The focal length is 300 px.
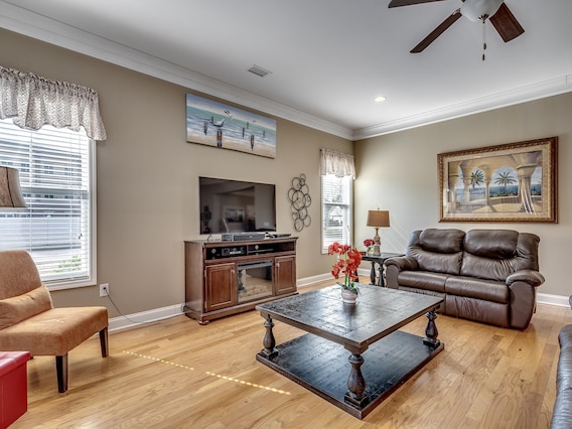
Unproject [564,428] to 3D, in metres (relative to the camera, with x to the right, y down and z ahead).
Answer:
(0.98, 0.75, 1.08)

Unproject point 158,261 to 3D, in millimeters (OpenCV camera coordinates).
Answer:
(-1414, 519, 3355)

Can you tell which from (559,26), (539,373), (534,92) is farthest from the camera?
(534,92)

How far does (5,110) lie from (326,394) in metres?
3.26

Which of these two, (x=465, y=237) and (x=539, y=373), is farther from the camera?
(x=465, y=237)

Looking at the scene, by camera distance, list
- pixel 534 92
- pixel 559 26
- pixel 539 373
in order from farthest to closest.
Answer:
pixel 534 92
pixel 559 26
pixel 539 373

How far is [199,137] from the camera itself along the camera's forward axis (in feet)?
12.1

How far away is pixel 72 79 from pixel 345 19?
2.56m

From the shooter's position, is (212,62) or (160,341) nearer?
(160,341)

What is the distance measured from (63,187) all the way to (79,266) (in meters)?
0.75

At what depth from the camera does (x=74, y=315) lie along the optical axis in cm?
217

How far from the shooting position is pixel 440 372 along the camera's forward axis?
2.25 m

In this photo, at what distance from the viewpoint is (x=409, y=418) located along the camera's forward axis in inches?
68.5

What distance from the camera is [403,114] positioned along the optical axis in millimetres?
5063

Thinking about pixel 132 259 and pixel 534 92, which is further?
pixel 534 92

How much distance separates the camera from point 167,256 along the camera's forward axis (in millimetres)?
3434

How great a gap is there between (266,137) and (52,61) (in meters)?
2.52

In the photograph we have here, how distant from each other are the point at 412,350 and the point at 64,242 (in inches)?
127

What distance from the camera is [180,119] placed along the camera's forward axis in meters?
3.56

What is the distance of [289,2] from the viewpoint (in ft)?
7.97

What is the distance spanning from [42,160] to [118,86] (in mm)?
1032

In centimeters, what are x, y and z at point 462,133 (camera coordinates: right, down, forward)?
(272, -125, 471)

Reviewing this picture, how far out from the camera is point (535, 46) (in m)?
3.06
